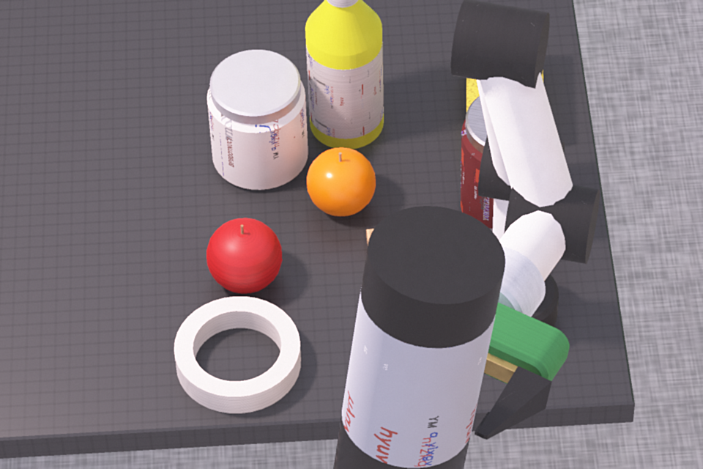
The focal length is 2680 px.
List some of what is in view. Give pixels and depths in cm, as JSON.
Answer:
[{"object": "jar", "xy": [258, 119], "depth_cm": 235.9}]

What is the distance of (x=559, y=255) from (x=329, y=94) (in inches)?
20.88

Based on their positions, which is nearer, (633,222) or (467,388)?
(467,388)

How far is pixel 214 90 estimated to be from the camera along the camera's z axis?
2372 millimetres

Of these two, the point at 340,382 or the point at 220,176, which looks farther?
the point at 220,176

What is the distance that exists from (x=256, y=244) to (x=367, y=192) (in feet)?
0.41

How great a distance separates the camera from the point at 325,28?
7.755 ft

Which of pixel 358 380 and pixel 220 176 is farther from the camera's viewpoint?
pixel 220 176

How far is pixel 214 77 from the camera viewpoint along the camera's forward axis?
2.38 metres

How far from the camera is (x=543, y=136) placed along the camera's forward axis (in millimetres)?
1919

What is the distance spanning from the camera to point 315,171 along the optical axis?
2381 mm

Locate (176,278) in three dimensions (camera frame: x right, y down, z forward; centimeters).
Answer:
(-15.4, 3.8, 236.9)

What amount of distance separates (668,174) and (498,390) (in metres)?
1.42

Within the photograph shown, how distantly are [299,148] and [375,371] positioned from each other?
0.71 m

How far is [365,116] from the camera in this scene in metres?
2.43

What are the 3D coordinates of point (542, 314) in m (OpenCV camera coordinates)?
(0.163, 0.068, 2.292)

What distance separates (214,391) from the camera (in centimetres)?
225.9

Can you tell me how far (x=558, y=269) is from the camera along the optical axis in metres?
2.37
